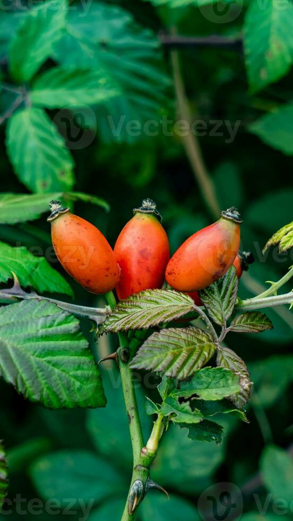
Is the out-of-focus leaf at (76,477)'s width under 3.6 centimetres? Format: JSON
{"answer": true}
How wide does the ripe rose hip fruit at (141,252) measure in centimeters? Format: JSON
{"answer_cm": 1.3}
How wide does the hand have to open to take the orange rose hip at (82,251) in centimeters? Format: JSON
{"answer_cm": 1.2}
